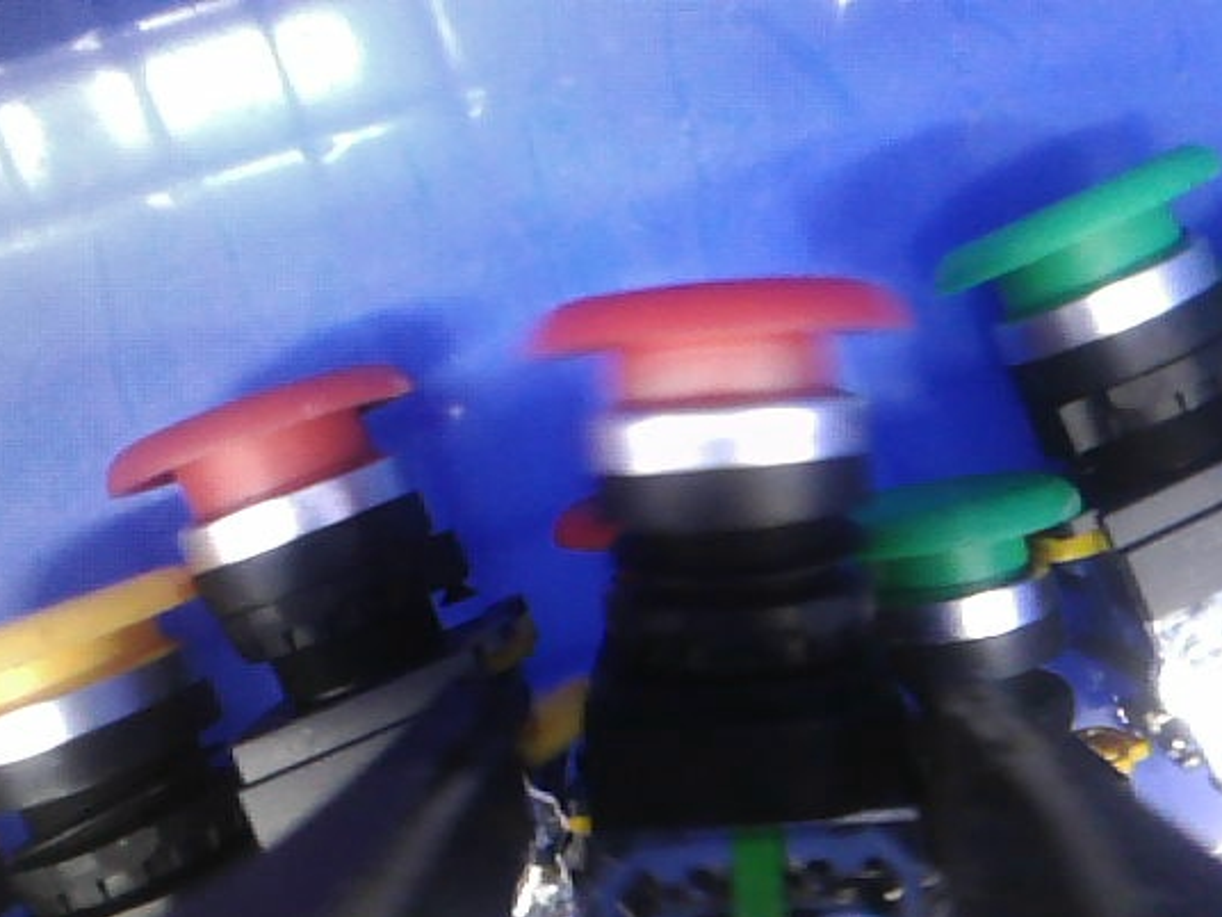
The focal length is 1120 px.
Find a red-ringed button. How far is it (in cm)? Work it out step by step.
Location: (272, 443)
Edges: (247, 396), (281, 493)
Span in the image = √((281 − 247)² + (493 − 396)²) = 103 px
Physical span ≈ 1.2 cm
Distance = focal length × physical span ÷ span in the image = 1120 × 1.2 ÷ 103 = 13.0 cm
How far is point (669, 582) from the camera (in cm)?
11.3
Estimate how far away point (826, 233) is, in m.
0.165
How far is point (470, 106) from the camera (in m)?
0.161
